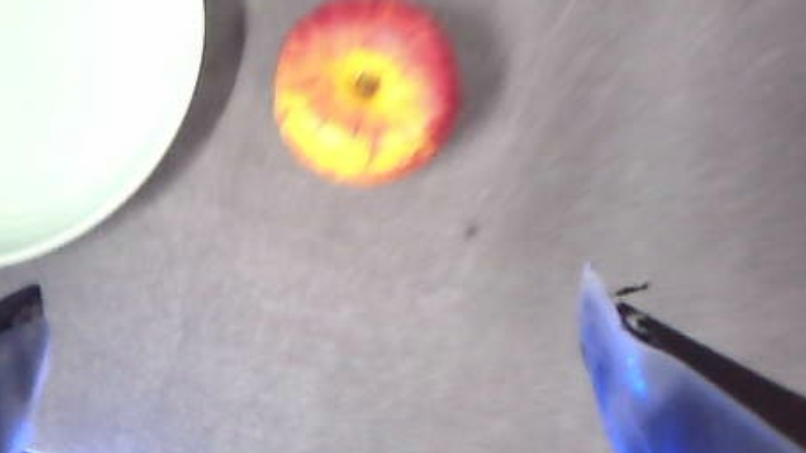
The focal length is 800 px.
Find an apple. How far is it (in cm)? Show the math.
Location: (367, 77)
Edges: (274, 87), (459, 87)
Span in the image = 459 - 274 = 185 px
Real span ~ 6.5 cm
Distance = focal length * real span / span in the image = 800 * 6.5 / 185 = 28.1 cm
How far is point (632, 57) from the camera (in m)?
0.32
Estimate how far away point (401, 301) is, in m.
0.32
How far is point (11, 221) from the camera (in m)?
0.35
